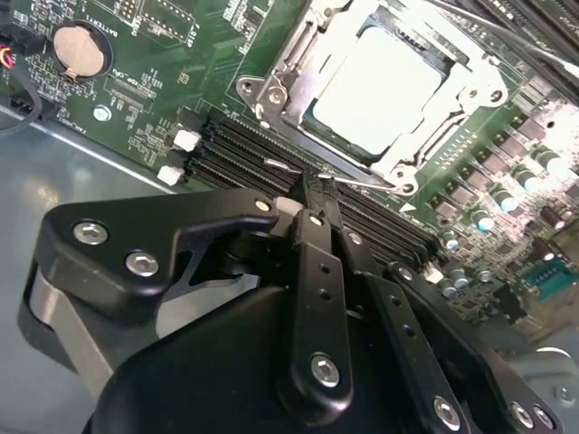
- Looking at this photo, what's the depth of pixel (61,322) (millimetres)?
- ~69 millimetres.
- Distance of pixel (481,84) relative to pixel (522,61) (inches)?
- ~0.7 inches.
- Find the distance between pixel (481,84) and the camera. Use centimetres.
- ~15.0 centimetres.
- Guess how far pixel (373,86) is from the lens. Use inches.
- ~5.8 inches.
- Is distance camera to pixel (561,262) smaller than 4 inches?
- No.
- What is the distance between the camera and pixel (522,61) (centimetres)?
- ~14.7 centimetres.
